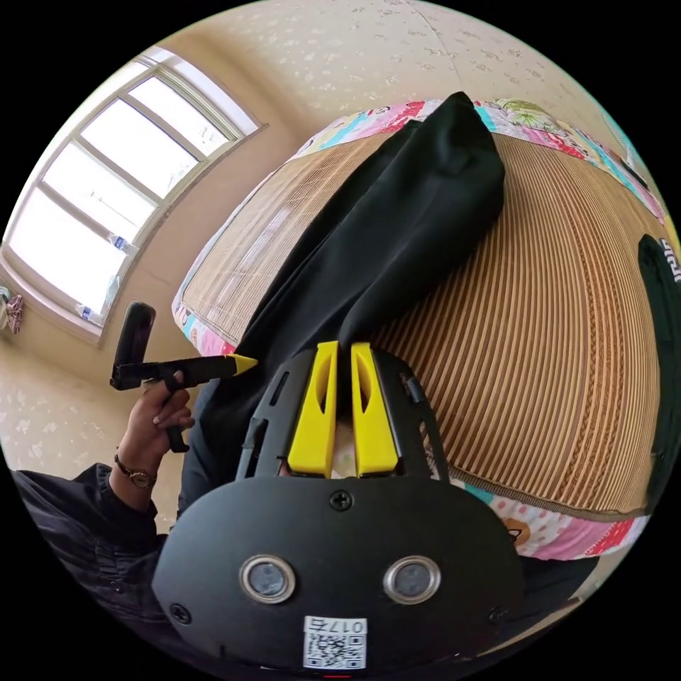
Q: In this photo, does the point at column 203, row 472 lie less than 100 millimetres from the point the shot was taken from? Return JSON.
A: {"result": false}
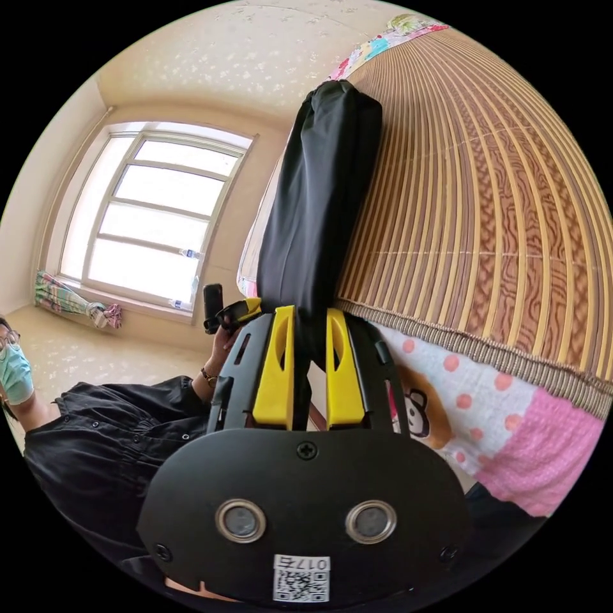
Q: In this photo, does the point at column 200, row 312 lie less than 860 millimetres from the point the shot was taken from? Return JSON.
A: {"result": false}
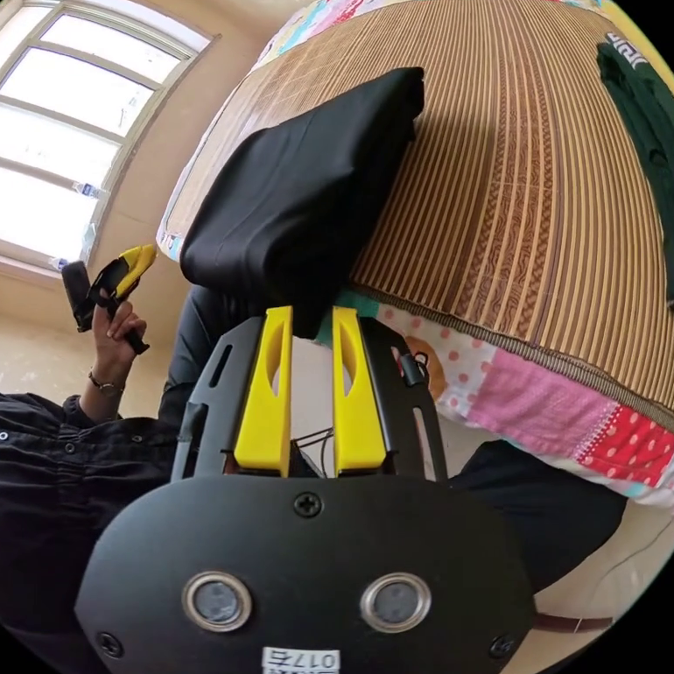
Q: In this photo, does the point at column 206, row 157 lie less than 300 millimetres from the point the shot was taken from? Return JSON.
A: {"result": false}
